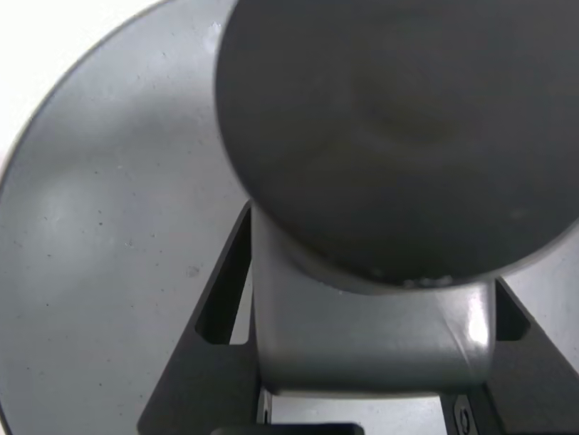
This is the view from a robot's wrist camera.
Query: I want to know how far the plate at pixel (91, 243) is from the camera. (in millimeters) Just the number.
Result: 176
